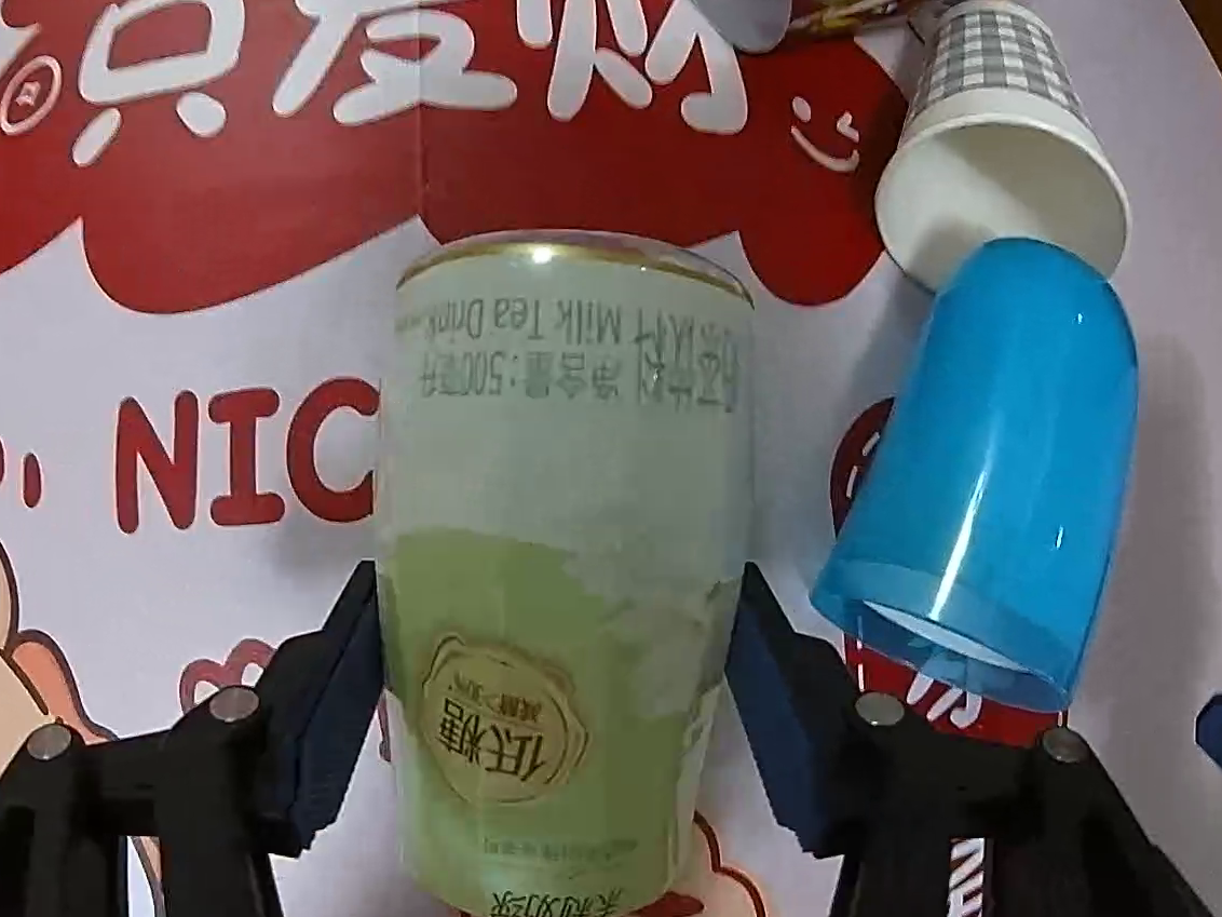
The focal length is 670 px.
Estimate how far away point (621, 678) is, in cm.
8.6
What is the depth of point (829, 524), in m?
0.16
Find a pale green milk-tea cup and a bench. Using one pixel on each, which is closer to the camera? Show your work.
Pale green milk-tea cup: at (564, 576), depth: about 8.5 cm
Bench: at (45, 349), depth: about 13.7 cm
Compare the depths: 8.5 < 13.7
Closer to the camera: pale green milk-tea cup
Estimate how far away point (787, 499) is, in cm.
15.7
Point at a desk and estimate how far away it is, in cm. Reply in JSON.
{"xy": [207, 284], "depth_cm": 14.6}
